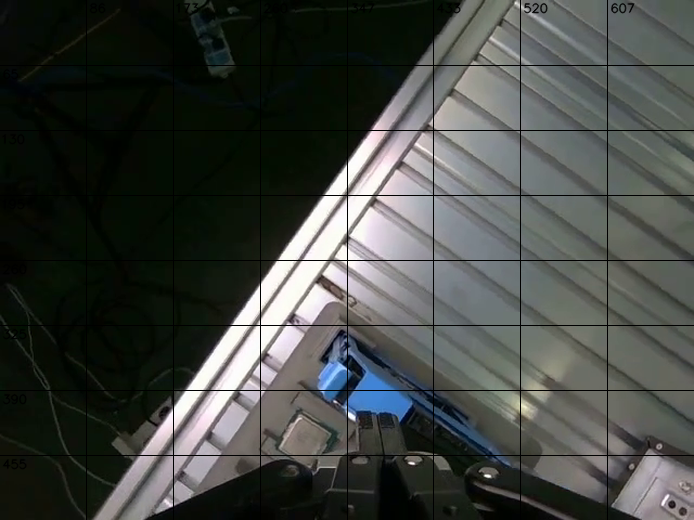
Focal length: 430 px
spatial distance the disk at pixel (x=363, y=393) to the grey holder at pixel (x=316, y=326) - 16 cm.
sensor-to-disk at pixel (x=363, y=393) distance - 20 cm.
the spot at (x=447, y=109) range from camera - 37 cm.
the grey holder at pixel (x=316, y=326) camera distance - 35 cm.
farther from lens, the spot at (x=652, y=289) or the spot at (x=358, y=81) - The spot at (x=358, y=81).
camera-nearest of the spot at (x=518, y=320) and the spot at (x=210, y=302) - The spot at (x=518, y=320).
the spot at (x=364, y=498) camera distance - 9 cm.
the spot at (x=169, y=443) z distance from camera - 35 cm.
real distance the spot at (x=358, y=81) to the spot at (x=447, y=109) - 92 cm.
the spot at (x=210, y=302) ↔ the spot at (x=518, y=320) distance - 96 cm.
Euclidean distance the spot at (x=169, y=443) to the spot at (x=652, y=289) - 43 cm.
